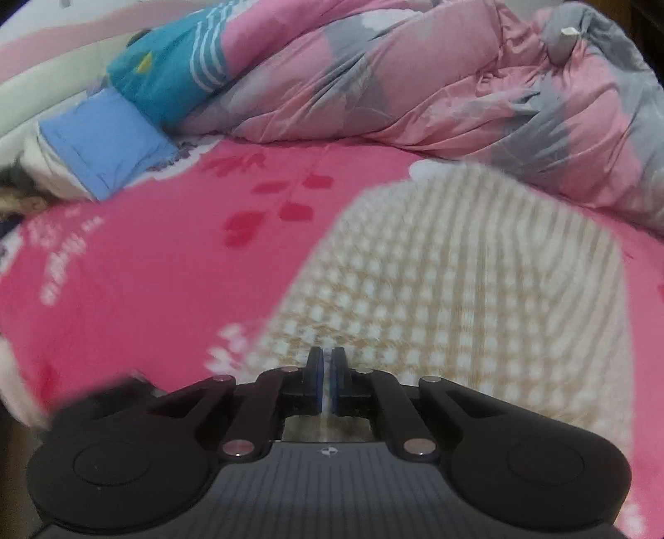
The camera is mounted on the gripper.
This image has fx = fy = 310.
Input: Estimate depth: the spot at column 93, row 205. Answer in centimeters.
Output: 43.8cm
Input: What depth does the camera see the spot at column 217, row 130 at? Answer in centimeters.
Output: 59.8cm
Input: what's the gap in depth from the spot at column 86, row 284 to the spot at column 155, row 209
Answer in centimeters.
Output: 11.8cm
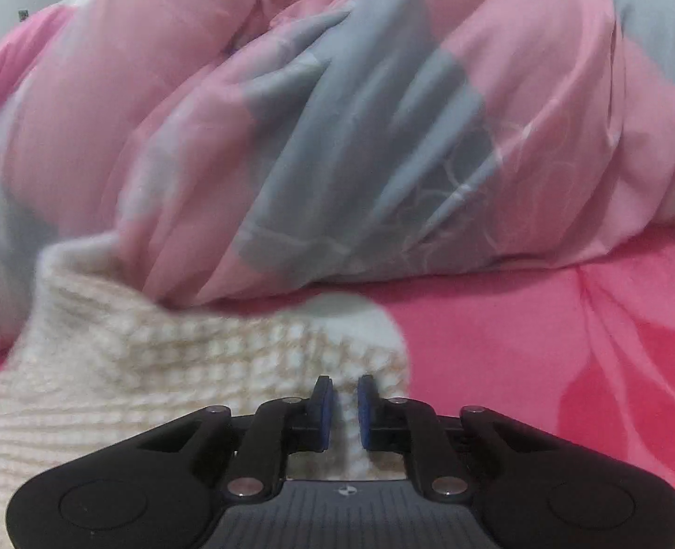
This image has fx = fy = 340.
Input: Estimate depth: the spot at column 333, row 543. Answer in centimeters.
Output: 4.2cm
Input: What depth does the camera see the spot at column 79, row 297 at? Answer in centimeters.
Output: 17.3cm
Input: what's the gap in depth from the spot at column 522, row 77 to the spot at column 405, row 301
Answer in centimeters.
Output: 5.9cm
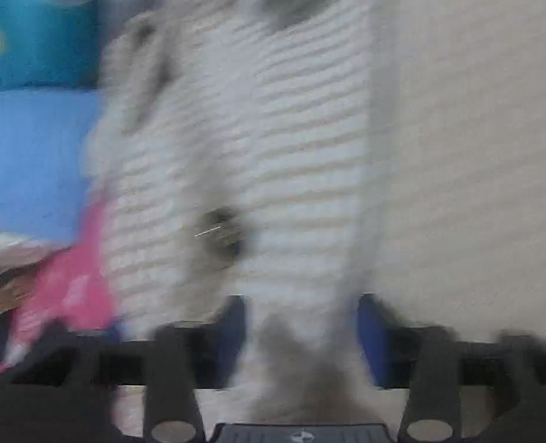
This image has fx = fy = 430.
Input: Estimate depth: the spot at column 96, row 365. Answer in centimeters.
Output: 7.6cm
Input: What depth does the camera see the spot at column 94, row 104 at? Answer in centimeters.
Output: 57.5cm
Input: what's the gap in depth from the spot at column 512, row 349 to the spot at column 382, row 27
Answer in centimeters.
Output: 11.1cm
